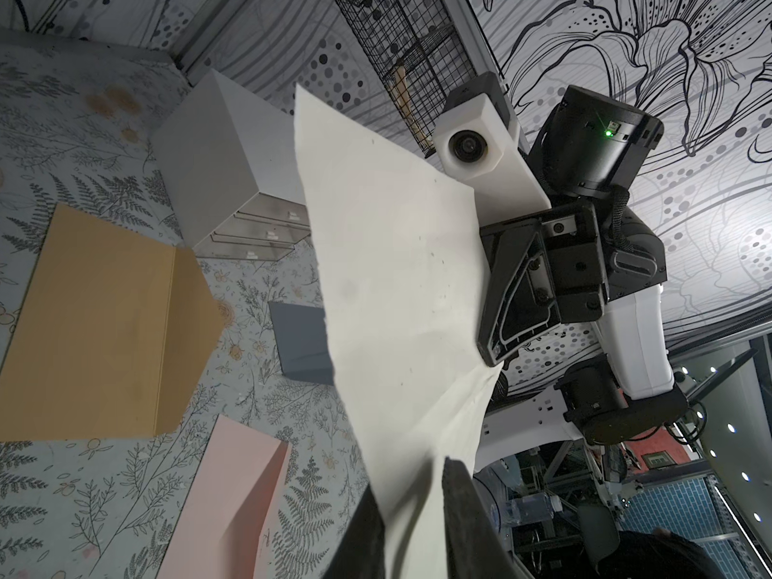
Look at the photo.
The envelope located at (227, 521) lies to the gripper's left.
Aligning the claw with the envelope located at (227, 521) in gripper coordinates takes 200 mm to the left and 275 mm down.
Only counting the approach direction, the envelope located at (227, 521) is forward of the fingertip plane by 144 mm.
